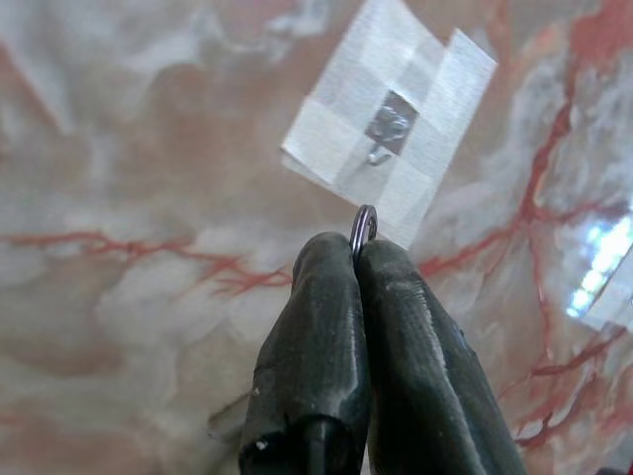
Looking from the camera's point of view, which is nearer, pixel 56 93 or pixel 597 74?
pixel 56 93

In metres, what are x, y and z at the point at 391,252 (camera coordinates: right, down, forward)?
(0.015, 0.004, 0.081)

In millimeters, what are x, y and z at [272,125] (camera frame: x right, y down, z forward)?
(-20, -49, 183)

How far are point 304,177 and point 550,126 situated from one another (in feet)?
0.535

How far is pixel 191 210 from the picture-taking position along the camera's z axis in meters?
0.184

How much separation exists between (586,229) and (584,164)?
5.8 cm

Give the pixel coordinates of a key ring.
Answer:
(363, 225)

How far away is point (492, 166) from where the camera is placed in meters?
0.239

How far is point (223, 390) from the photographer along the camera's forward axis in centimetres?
23.1

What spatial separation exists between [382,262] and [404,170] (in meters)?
0.149

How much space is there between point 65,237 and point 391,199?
6.20 inches

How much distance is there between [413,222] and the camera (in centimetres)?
23.2

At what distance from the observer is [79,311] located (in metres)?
0.183

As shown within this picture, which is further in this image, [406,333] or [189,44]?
[189,44]

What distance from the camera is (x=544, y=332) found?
1.098 feet

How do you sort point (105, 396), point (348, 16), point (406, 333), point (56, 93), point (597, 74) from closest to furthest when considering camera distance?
1. point (406, 333)
2. point (56, 93)
3. point (348, 16)
4. point (105, 396)
5. point (597, 74)

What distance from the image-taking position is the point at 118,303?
0.188m

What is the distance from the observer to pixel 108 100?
15.5 cm
